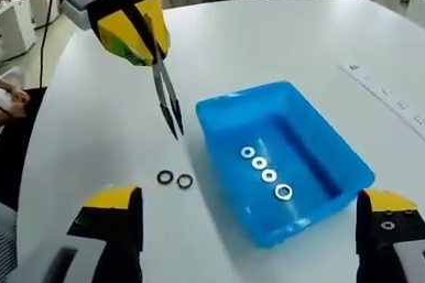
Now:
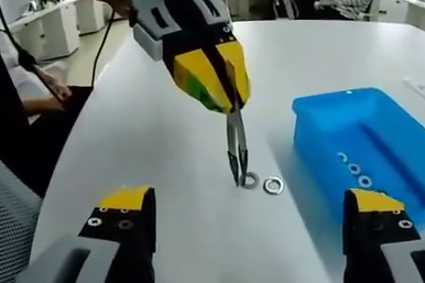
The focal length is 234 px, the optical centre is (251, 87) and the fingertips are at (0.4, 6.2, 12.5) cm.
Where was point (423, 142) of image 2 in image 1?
[329, 139]
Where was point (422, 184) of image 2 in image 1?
[331, 177]
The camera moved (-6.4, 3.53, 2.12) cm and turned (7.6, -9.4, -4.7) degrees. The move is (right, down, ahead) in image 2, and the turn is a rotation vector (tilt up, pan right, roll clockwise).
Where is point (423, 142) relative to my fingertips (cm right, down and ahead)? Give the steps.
In image 1: (329, 139)
Lens distortion: too large to triangulate
Estimated depth ~ 18.6 cm
Right of the camera ~ 17.5 cm
Down from the camera ~ 5.6 cm
From the fingertips = (right, down, depth) - fingertips = (17.5, 5.6, 18.6) - (0.4, 6.2, 12.5) = (17.1, -0.6, 6.1) cm
Would the fingertips close on that exact spot? no
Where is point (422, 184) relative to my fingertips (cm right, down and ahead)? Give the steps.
In image 1: (331, 177)
Lens distortion: too large to triangulate
Estimated depth ~ 17.8 cm
Right of the camera ~ 17.6 cm
Down from the camera ~ 10.0 cm
From the fingertips = (right, down, depth) - fingertips = (17.6, 10.0, 17.8) - (0.4, 6.2, 12.5) = (17.2, 3.8, 5.3) cm
Would the fingertips close on that exact spot? no
